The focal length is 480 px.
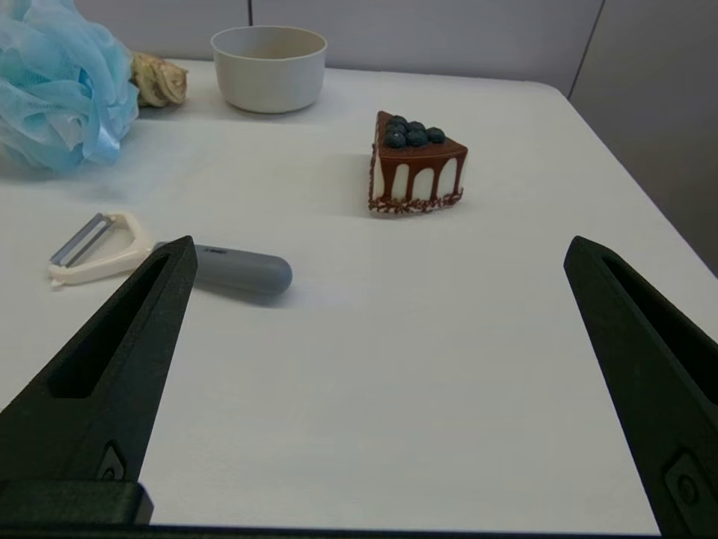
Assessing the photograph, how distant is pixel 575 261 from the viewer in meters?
0.125

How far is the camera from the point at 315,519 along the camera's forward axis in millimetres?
192

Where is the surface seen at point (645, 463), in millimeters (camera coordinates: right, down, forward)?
(54, 37, 94)

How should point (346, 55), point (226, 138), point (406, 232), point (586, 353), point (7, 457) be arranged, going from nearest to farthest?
point (7, 457), point (586, 353), point (406, 232), point (226, 138), point (346, 55)

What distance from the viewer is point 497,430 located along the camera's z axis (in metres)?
0.232

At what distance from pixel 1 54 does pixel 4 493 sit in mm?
380

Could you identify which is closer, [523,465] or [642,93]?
[523,465]

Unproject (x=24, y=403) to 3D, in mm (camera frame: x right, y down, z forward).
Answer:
(-53, 21, 73)

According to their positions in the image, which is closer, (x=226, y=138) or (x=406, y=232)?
(x=406, y=232)

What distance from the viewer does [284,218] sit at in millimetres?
358

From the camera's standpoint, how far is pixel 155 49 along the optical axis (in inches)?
23.20

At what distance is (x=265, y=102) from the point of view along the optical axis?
0.473 meters

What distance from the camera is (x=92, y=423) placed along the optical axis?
71 mm

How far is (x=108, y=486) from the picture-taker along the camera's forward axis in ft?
0.201

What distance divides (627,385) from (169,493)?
0.178 meters

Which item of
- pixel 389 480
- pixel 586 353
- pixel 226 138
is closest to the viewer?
pixel 389 480

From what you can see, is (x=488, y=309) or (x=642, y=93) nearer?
(x=488, y=309)

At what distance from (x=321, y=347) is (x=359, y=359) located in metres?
0.022

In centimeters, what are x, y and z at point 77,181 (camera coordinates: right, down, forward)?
(-22.9, -7.2, 38.0)

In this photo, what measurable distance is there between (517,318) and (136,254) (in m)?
0.240

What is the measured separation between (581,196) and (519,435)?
256mm

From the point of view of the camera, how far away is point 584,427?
237 mm

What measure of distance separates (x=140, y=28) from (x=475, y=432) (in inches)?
23.59
